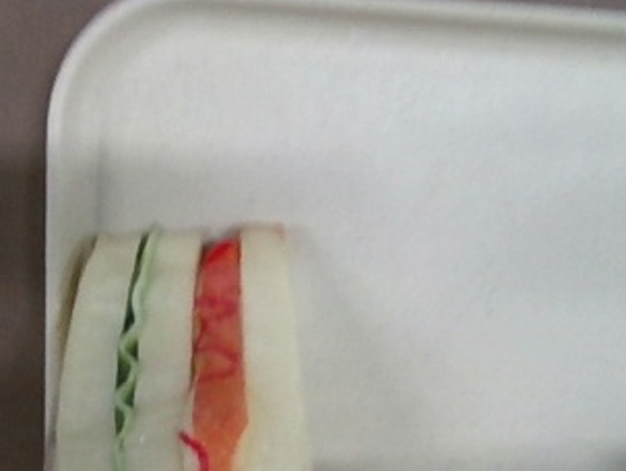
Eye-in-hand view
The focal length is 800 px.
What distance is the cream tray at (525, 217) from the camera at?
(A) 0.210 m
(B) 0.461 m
A
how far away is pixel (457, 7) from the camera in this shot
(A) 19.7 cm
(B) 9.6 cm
A
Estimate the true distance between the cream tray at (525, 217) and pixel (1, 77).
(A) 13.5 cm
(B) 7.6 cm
A
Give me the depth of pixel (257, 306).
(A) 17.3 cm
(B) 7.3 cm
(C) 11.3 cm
A
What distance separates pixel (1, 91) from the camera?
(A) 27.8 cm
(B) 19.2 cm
B
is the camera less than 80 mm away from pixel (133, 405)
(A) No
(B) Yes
A
